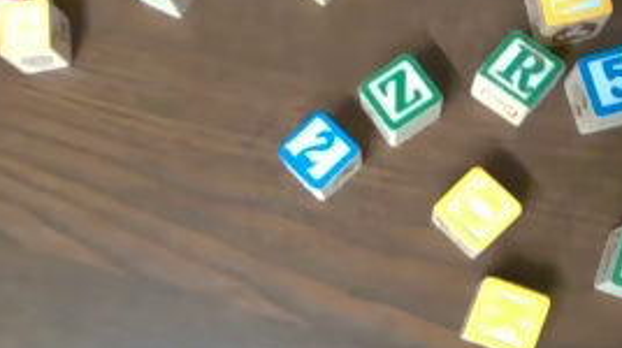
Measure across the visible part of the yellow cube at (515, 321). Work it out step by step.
Real span ≈ 3.0 cm
Opposite edges: (473, 306), (539, 330)
Span in pixels = √((539 - 473)² + (330 - 306)²) = 70 px
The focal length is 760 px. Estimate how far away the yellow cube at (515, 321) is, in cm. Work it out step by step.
Distance from the camera = focal length × real span / span in pixels = 760 × 3.0 / 70 = 32.6 cm
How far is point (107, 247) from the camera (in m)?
0.416
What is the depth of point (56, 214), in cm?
42.5
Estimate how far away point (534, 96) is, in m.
0.350
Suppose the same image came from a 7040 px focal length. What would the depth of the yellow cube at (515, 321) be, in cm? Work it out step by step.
Distance from the camera = focal length × real span / span in pixels = 7040 × 3.0 / 70 = 301.7 cm
